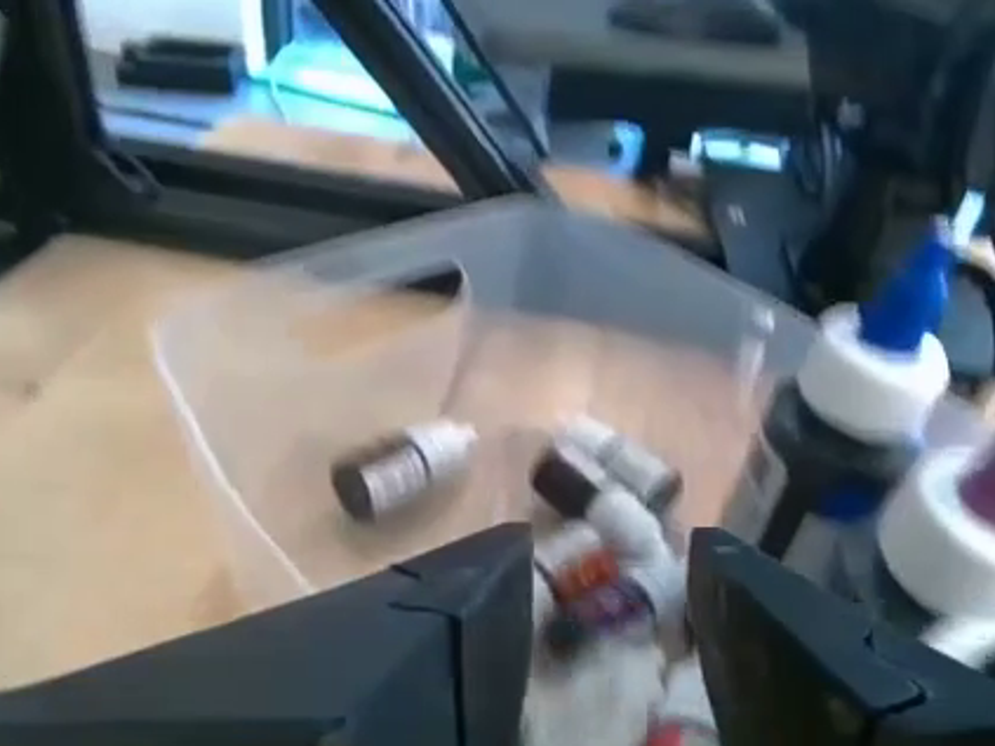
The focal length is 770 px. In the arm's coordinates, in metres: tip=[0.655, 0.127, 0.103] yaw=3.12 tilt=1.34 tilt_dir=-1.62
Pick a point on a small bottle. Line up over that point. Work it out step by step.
Small bottle: pixel (389, 471)
Where the gripper would land: below the image
Offset right in the image ≈ -0.051 m
Offset up in the image ≈ 0.100 m
Image right, in the arm's axes = (cos(yaw), sin(yaw)) = (cos(3.12), sin(3.12)) = (-1.000, 0.022)
Image up, in the arm's axes = (-sin(yaw), cos(yaw)) = (-0.022, -1.000)
Move = offset right × image right + offset up × image up = -0.051 × (-1.000, 0.022) + 0.100 × (-0.022, -1.000) = (0.049, -0.101) m
Target = tip + move = (0.655, 0.127) + (0.049, -0.101) = (0.704, 0.026) m
Distance to move = √(0.049² + (-0.101)²) = 0.112 m
Lined up before moving (within 0.02 m)? 0.112 ≥ 0.02, so no
